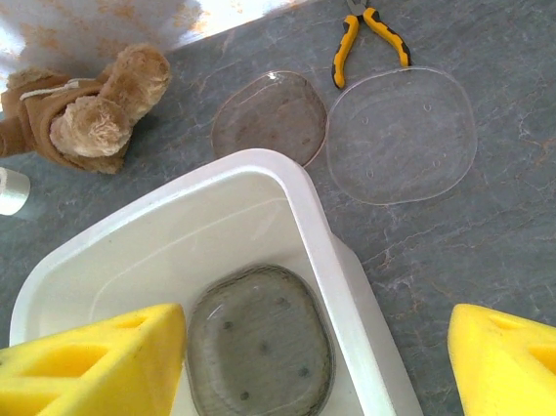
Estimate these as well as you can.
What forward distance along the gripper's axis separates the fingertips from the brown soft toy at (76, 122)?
31.5 centimeters
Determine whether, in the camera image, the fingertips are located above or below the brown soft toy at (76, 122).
below
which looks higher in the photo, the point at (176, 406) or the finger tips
the finger tips
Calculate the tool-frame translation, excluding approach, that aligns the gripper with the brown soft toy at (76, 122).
25.2 centimeters to the left, 4.9 centimeters down
